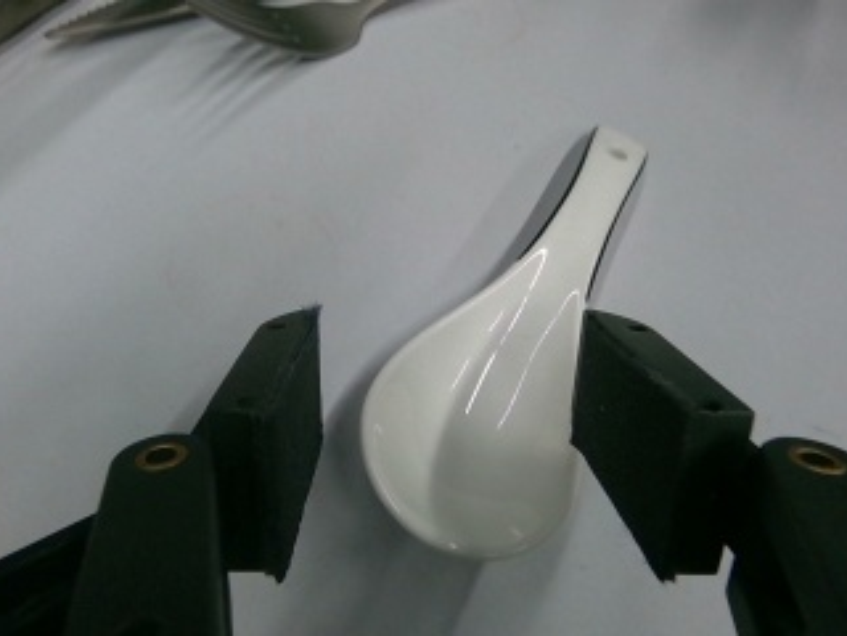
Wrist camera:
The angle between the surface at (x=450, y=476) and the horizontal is 1 degree.
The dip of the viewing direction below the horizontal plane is 61 degrees.
